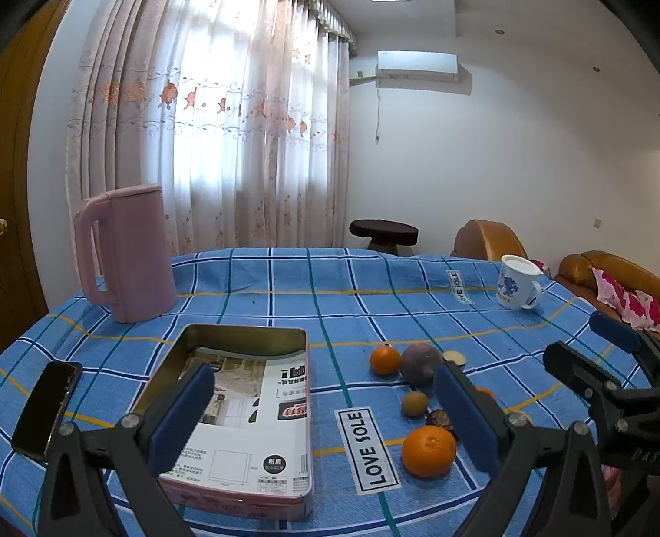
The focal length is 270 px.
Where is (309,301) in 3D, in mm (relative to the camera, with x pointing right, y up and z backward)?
(-36, -57, -454)

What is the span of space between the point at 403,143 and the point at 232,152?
1756mm

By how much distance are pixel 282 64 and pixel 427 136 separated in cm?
153.6

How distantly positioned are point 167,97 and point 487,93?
2.642 meters

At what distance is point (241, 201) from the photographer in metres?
1.414

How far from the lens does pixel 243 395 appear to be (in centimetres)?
24.2

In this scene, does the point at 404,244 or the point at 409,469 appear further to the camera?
the point at 404,244

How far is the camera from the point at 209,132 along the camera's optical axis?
107.7 centimetres

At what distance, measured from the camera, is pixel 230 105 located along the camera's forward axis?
1133 millimetres

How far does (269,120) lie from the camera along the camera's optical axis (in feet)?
4.540

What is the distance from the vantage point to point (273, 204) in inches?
63.52

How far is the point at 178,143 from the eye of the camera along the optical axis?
920mm

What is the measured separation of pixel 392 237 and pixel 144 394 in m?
2.113

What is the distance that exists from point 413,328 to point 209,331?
294 millimetres

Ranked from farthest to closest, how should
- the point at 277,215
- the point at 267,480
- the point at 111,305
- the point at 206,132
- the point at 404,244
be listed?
the point at 404,244, the point at 277,215, the point at 206,132, the point at 111,305, the point at 267,480

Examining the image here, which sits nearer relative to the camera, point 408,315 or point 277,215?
point 408,315

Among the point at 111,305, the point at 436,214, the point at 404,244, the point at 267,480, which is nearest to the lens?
the point at 267,480

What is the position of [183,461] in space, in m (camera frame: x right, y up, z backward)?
(-0.123, -0.158, -0.152)

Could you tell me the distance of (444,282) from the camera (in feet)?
1.719

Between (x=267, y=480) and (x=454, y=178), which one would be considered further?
(x=454, y=178)

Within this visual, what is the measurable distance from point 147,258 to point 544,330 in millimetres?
720

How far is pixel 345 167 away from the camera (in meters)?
2.416

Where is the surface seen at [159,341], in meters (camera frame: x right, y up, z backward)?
(-0.236, -0.097, -0.301)
